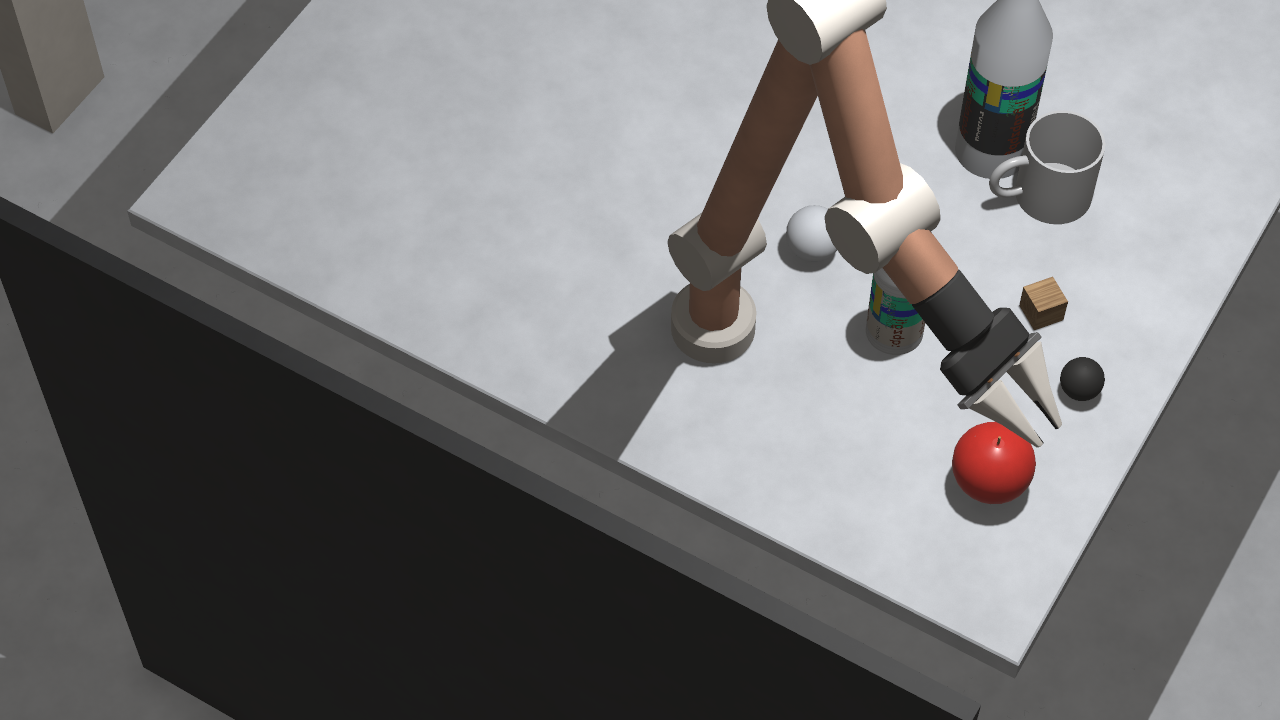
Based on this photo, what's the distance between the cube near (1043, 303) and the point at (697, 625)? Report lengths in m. 0.53
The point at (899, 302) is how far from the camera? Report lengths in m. 2.41
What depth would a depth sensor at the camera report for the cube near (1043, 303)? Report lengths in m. 2.48
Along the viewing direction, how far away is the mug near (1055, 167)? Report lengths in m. 2.61
